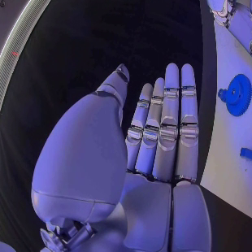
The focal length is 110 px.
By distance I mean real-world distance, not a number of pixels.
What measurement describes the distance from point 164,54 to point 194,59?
0.18 metres

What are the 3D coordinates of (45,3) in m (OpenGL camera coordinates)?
(-0.934, 1.141, -0.737)

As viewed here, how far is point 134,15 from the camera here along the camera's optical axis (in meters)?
0.60

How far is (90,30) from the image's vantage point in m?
0.63

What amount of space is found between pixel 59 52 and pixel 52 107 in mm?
342

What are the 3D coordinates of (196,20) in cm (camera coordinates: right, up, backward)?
(53.7, 57.9, -56.8)

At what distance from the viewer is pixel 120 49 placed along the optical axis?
0.59 m

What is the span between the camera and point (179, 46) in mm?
560

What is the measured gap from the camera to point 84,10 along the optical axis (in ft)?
2.16

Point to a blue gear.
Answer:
(238, 93)

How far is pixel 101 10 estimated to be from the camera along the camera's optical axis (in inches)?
25.18

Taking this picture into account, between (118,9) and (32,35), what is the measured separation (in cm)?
92.3

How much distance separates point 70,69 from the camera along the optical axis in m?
0.61

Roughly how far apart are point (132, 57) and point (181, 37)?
347 mm

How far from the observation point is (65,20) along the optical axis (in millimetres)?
673
